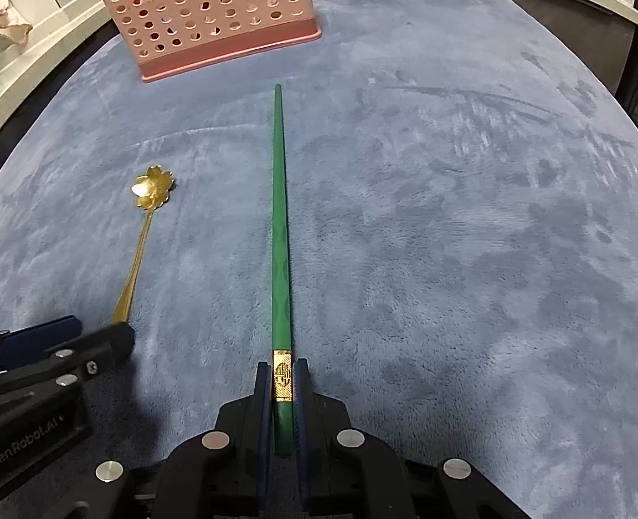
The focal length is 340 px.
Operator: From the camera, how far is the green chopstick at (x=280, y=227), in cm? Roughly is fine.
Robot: 16 centimeters
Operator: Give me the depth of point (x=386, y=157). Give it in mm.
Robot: 183 millimeters
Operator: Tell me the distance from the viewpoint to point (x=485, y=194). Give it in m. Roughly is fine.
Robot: 0.16 meters
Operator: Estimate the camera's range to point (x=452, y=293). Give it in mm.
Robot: 139 millimeters
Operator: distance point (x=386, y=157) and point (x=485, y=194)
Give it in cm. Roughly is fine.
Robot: 6 centimeters
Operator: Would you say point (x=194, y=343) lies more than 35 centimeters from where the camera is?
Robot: no
